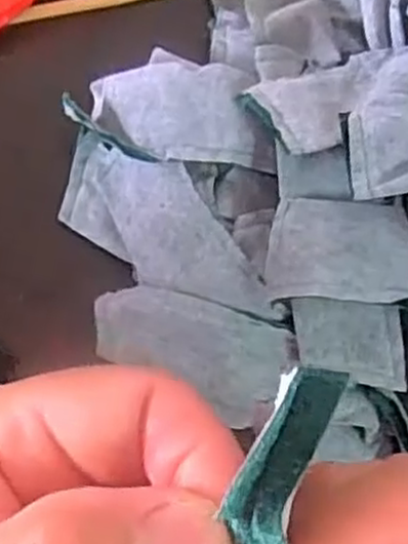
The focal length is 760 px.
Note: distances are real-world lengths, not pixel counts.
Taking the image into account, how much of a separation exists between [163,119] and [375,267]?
0.424 ft

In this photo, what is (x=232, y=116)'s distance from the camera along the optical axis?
380 mm

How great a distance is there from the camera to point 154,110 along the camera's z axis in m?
0.390

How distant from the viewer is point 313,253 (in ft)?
1.143

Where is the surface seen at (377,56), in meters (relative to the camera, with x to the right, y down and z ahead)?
(0.086, -0.106, 0.382)

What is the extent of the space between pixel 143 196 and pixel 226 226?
0.050 metres

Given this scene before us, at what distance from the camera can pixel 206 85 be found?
382 mm

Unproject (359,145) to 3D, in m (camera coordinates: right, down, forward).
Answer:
(0.070, -0.057, 0.343)

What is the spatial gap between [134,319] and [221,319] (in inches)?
1.87

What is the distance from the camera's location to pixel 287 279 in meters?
0.353

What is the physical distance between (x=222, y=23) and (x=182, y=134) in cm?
9.7

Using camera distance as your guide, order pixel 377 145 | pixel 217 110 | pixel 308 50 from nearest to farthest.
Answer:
pixel 377 145 < pixel 217 110 < pixel 308 50

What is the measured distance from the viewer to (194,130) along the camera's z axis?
14.94 inches

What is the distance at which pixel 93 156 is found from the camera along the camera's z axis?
42.6cm

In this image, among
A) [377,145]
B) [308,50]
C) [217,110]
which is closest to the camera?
[377,145]

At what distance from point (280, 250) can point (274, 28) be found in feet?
0.463

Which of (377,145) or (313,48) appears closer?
(377,145)

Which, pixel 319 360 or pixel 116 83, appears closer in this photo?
pixel 319 360

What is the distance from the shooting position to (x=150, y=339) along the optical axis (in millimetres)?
394

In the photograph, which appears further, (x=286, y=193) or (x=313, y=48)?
(x=313, y=48)

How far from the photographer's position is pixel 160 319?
387 mm

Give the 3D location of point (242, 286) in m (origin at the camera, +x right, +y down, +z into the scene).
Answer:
(0.019, 0.007, 0.376)

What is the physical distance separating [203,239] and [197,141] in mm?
49
